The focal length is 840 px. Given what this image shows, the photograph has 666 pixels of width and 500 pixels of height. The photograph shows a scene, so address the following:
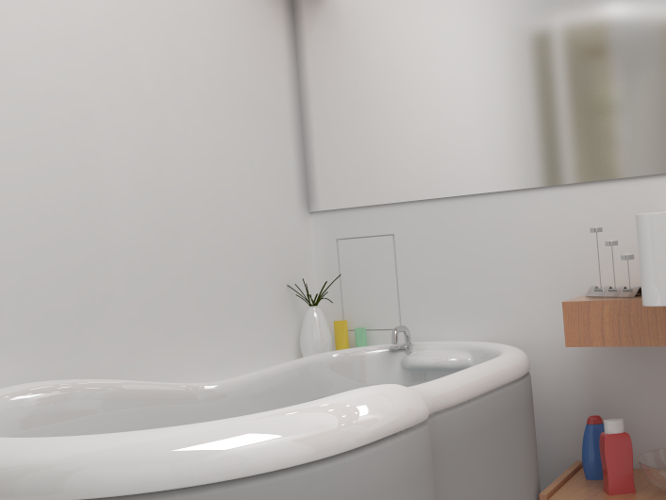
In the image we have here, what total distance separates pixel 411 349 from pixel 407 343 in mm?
25

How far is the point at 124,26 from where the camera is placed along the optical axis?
2.37 m

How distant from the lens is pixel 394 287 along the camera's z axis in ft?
9.55

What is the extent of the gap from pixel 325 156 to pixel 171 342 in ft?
3.13

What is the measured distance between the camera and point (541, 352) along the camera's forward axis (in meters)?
2.63

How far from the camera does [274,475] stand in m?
1.23

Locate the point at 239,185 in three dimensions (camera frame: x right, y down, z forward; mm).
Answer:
(-306, -212, 2754)

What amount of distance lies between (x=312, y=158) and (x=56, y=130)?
3.63ft

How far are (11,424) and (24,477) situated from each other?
2.21 feet

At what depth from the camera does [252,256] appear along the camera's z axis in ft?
9.14

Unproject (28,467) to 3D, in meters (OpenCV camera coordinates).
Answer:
(-0.42, 0.30, 1.19)

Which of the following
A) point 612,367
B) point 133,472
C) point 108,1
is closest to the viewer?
point 133,472

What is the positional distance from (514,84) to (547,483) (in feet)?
4.18

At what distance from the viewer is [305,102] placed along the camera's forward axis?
10.1 feet

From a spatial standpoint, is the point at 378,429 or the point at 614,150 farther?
the point at 614,150

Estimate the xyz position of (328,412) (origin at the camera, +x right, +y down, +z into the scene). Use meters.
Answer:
(-0.01, 0.26, 1.33)

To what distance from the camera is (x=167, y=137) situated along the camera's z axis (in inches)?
98.0

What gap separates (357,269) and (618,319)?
3.53ft

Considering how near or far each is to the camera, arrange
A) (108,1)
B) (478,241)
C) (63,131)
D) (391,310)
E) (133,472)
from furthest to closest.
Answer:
(391,310) → (478,241) → (108,1) → (63,131) → (133,472)

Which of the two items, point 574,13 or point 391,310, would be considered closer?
point 574,13

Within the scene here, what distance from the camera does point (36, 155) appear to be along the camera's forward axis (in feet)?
6.89

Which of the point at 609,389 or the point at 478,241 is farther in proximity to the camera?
the point at 478,241

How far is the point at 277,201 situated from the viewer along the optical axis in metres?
2.93
